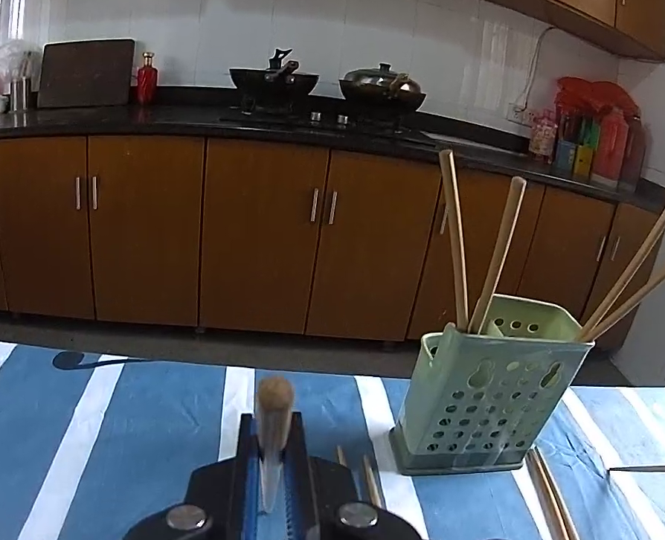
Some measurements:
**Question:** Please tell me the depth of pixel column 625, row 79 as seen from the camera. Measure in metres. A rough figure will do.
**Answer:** 1.86

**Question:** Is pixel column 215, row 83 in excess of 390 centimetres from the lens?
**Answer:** No.

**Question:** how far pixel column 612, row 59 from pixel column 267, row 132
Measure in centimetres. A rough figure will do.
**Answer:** 191

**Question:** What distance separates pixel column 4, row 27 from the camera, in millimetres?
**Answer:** 1448

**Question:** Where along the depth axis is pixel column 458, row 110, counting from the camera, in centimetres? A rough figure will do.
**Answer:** 191

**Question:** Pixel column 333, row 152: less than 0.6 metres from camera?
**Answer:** No.

